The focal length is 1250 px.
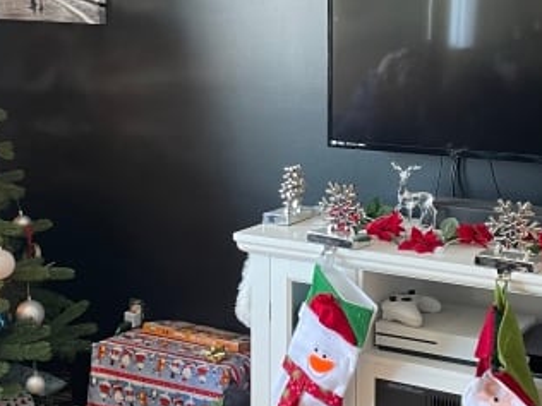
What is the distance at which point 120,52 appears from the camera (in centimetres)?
385

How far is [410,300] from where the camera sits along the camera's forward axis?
2874 mm

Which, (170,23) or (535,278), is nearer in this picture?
(535,278)

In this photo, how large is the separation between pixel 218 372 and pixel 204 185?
2.02ft

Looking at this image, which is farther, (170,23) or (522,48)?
(170,23)

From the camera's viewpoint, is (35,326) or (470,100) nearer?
(470,100)

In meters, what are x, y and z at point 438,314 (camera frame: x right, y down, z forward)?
(0.39, 0.26, 2.91)

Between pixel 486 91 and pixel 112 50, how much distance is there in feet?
4.44

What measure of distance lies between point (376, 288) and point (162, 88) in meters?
1.17

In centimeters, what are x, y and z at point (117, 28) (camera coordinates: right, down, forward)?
(-45, -52, 384)

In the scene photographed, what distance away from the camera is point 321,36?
11.2 feet

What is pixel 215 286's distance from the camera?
374cm

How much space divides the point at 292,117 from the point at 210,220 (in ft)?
1.43

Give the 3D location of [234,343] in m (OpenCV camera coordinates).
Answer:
(-0.10, 0.39, 3.49)

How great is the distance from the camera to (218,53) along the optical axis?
3.64 meters

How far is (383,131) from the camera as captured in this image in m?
3.15

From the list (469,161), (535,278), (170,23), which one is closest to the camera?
(535,278)

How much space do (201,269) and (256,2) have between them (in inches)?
31.8

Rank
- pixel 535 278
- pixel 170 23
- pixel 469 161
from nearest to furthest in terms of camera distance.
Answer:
pixel 535 278
pixel 469 161
pixel 170 23

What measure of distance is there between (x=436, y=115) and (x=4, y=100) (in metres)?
1.67

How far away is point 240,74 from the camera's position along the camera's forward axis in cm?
360

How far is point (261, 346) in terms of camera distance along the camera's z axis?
3019 millimetres

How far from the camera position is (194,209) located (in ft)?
12.3
